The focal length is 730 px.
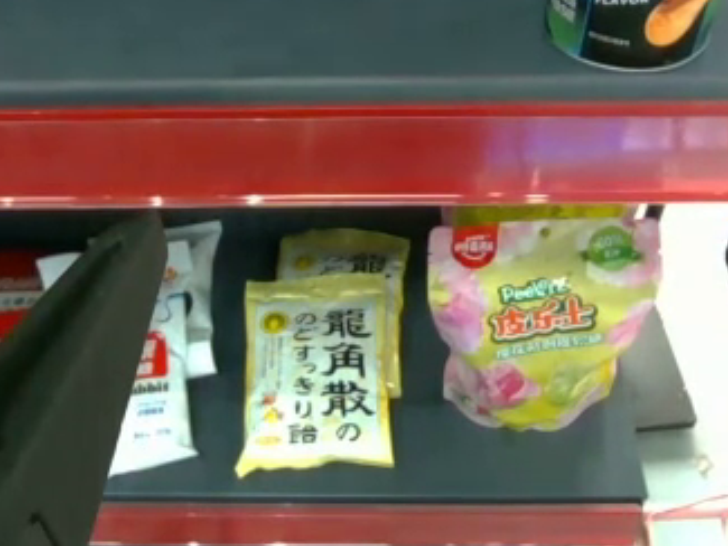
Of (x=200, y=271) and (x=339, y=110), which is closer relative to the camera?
(x=339, y=110)

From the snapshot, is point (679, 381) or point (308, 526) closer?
point (308, 526)

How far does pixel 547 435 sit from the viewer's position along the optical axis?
28.58 inches

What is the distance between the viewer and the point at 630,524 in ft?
2.306

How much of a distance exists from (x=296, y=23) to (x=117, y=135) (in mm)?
93

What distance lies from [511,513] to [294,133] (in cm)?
51.9

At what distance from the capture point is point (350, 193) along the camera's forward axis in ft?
0.993

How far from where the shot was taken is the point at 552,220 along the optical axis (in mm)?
589

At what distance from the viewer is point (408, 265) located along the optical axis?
803mm

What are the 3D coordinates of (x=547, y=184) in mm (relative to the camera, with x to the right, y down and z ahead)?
(77, -37, 302)

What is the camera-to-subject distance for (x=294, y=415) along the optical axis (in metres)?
0.690

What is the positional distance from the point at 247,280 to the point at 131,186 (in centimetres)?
46.6

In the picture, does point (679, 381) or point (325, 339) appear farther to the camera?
point (679, 381)

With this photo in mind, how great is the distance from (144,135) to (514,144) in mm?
147

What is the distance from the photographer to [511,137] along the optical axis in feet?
0.953

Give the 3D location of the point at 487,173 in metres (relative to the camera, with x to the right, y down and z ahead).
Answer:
(0.051, -0.041, 0.299)

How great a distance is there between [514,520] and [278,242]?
38.4 centimetres

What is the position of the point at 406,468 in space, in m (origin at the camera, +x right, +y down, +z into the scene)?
(0.042, 0.187, 0.695)

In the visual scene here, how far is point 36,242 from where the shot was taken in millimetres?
807

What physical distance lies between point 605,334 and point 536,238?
103 millimetres

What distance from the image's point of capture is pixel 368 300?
745mm

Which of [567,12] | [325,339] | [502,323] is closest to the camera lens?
[567,12]

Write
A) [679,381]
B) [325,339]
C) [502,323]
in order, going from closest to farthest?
[502,323]
[325,339]
[679,381]
